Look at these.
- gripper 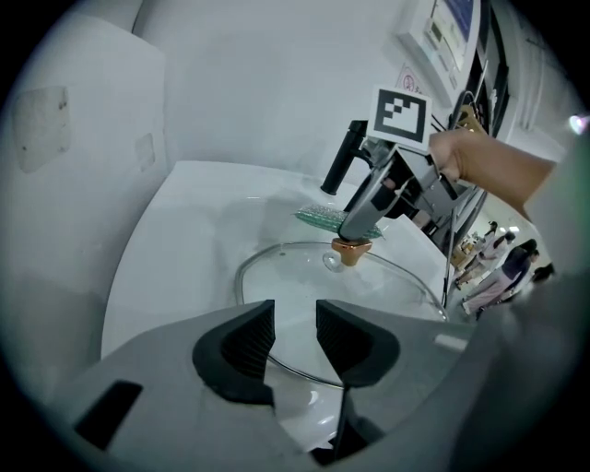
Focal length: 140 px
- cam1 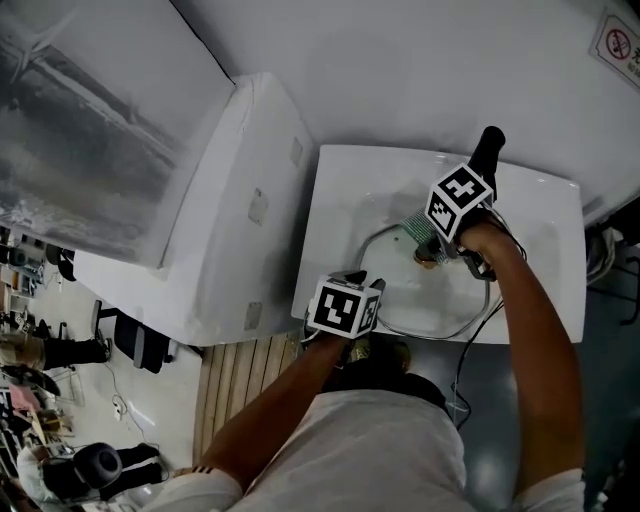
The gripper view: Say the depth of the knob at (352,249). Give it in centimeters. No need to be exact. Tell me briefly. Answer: 17 centimetres from the camera.
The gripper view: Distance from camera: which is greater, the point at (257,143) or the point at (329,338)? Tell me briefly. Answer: It's the point at (257,143).
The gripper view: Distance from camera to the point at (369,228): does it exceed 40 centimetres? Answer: no
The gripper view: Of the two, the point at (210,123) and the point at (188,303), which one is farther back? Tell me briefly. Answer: The point at (210,123) is farther.
